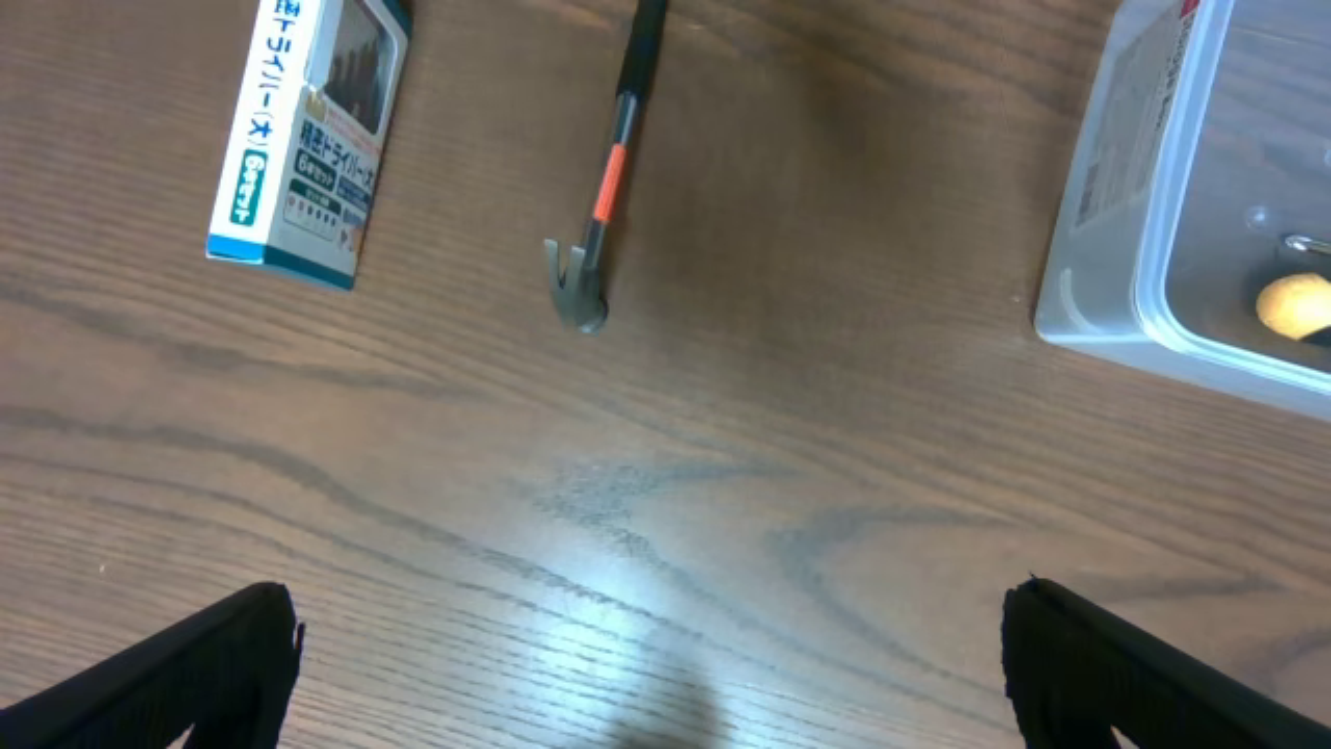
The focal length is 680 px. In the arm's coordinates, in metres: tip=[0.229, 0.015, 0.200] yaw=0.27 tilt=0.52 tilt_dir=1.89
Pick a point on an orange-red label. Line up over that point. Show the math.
Orange-red label: pixel (604, 215)
Going straight down, the gripper lands at: (678, 478)
Offset right in the picture ≈ -0.032 m
Offset up in the picture ≈ 0.110 m
Picture right, in the arm's axes = (cos(yaw), sin(yaw)) = (cos(0.27), sin(0.27)) = (0.964, 0.267)
Picture up, in the arm's axes = (-sin(yaw), cos(yaw)) = (-0.267, 0.964)
Move = offset right × picture right + offset up × picture up = -0.032 × (0.964, 0.267) + 0.110 × (-0.267, 0.964) = (-0.060, 0.097) m
Goal = tip + move = (0.229, 0.015) + (-0.060, 0.097) = (0.169, 0.112) m
Distance to move = √((-0.060)² + 0.097²) = 0.114 m
Already lined up (within 0.02 m)? 0.114 ≥ 0.02, so no
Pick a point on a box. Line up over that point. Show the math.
Box: pixel (294, 204)
Going straight down, the gripper lands at: (678, 478)
Offset right in the picture ≈ -0.145 m
Offset up in the picture ≈ 0.106 m
Picture right, in the arm's axes = (cos(yaw), sin(yaw)) = (cos(0.27), sin(0.27)) = (0.964, 0.267)
Picture up, in the arm's axes = (-sin(yaw), cos(yaw)) = (-0.267, 0.964)
Move = offset right × picture right + offset up × picture up = -0.145 × (0.964, 0.267) + 0.106 × (-0.267, 0.964) = (-0.168, 0.063) m
Goal = tip + move = (0.229, 0.015) + (-0.168, 0.063) = (0.061, 0.078) m
Distance to move = √((-0.168)² + 0.063²) = 0.179 m
Already lined up (within 0.02 m)? 0.179 ≥ 0.02, so no
